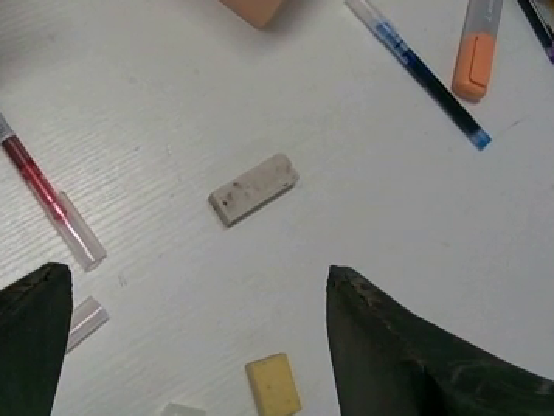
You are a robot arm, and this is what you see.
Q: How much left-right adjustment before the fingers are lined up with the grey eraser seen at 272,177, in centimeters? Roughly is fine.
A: 4 cm right.
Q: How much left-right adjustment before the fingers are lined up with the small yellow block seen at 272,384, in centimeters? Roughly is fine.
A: 3 cm right.
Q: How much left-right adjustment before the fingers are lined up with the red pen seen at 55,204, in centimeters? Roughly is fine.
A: 9 cm left.
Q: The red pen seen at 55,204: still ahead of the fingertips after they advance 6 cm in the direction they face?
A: yes
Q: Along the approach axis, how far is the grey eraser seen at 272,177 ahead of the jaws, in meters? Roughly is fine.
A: I'd say 0.17 m.
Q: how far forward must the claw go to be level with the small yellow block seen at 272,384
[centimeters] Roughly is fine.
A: The small yellow block seen at 272,384 is 6 cm ahead.
